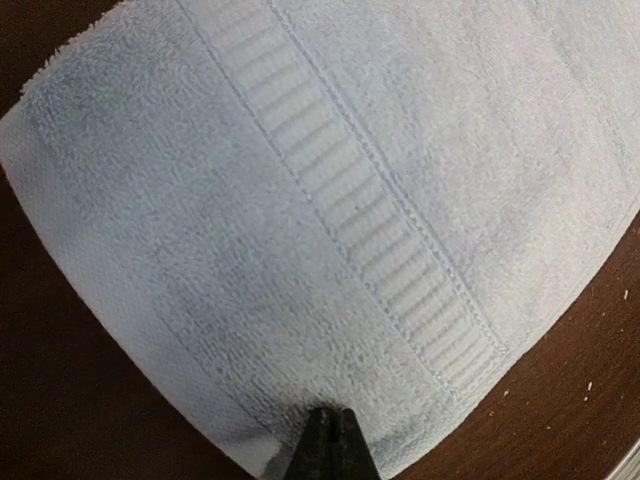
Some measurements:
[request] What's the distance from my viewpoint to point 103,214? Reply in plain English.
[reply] Point 103,214 is at a depth of 7.5 centimeters.
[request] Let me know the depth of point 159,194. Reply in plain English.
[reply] Along the camera's viewing axis, point 159,194 is 7.8 centimeters out.
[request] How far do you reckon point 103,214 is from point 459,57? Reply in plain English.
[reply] From point 103,214 to point 459,57 it is 11.5 centimeters.
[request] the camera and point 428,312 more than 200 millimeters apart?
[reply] No
